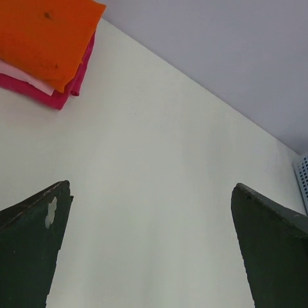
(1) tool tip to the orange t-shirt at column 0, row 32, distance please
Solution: 32.6 cm
